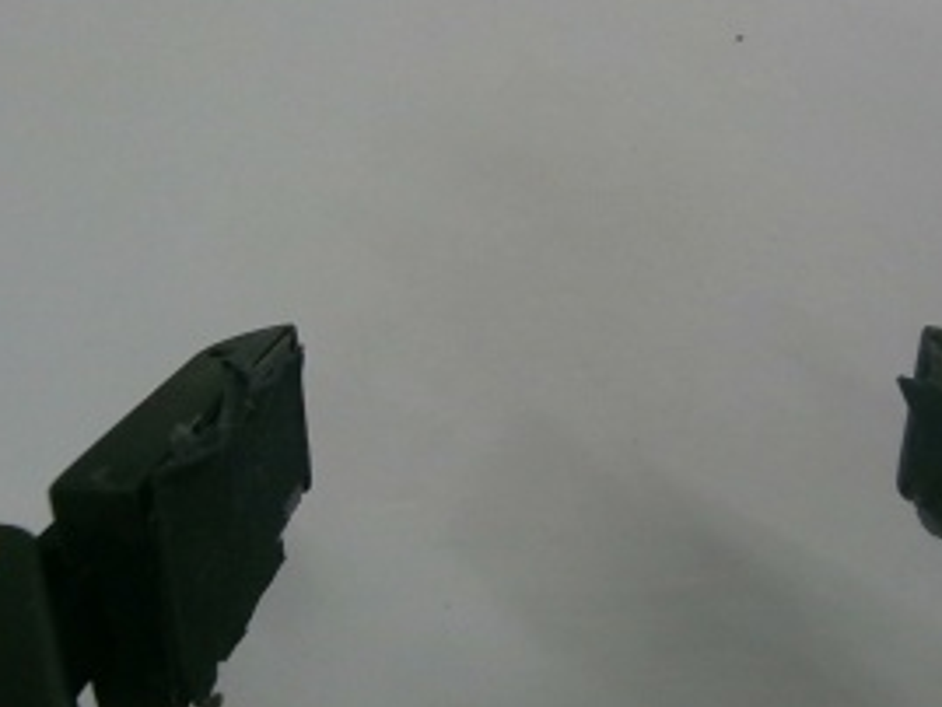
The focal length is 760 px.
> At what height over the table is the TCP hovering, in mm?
32
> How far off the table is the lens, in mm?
132
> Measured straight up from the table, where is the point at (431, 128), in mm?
0
